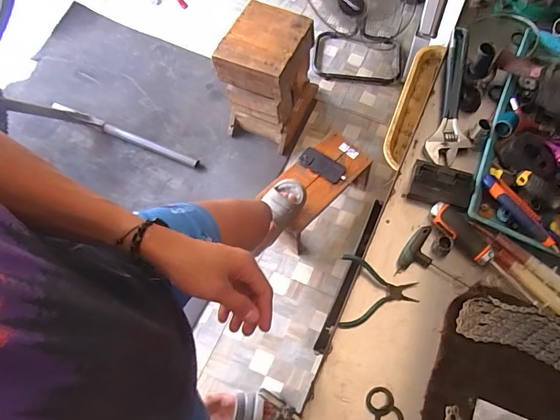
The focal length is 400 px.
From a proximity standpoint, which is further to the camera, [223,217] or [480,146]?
[223,217]

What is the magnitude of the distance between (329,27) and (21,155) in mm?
1772

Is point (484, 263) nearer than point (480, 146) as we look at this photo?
Yes

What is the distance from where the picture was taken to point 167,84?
1.913 m

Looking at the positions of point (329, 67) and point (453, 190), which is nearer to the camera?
point (453, 190)

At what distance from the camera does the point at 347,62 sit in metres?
1.908

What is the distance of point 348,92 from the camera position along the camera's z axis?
6.102 ft

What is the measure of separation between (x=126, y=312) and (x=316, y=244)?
44.40 inches

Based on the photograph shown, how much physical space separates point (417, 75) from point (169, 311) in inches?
27.58

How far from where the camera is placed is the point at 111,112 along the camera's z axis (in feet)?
6.159

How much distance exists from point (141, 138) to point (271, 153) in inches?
21.53

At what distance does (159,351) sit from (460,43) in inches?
27.92

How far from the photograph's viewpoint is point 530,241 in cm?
54.1

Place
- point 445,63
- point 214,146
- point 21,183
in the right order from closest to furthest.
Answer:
point 21,183
point 445,63
point 214,146

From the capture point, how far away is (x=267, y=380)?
1.343 meters

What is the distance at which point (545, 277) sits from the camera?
528 millimetres

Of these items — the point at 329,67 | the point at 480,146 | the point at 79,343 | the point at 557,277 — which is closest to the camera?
the point at 79,343

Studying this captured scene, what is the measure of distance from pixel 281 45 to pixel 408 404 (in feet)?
4.073

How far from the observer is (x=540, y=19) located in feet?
2.448

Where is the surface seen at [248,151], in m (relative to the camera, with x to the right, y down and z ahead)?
(-0.120, -0.249, 1.723)

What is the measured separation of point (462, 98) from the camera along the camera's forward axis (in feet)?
2.235

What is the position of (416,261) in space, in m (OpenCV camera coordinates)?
(0.208, 0.079, 0.574)

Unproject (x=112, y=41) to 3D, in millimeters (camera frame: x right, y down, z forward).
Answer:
(-750, -776, 1988)
